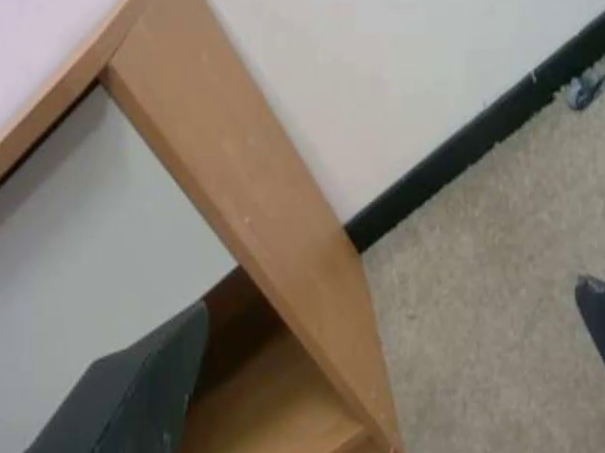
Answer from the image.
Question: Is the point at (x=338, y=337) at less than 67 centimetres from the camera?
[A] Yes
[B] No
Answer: A

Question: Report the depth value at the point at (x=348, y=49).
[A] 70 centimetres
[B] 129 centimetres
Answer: A

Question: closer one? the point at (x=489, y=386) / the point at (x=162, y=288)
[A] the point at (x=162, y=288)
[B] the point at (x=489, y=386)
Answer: A

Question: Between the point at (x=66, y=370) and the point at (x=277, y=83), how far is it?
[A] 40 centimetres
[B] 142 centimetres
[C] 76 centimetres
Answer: A

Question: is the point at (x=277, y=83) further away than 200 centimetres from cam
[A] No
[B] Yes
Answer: A

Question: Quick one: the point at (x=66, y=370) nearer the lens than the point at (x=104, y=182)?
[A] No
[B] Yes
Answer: A

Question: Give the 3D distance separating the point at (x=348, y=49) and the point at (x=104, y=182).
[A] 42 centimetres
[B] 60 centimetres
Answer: A

